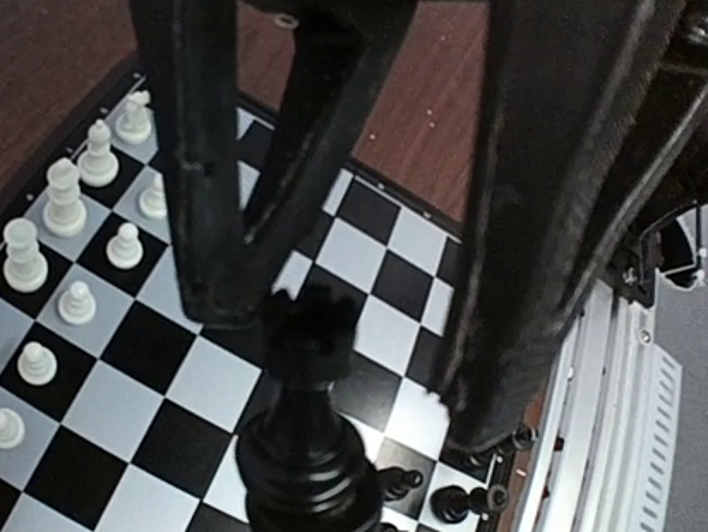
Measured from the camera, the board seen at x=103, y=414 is 0.209 meters away.
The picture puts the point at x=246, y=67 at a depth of 0.343 meters.
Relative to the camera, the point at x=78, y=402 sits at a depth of 0.206 meters.
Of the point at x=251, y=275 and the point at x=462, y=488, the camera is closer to the point at x=251, y=275.
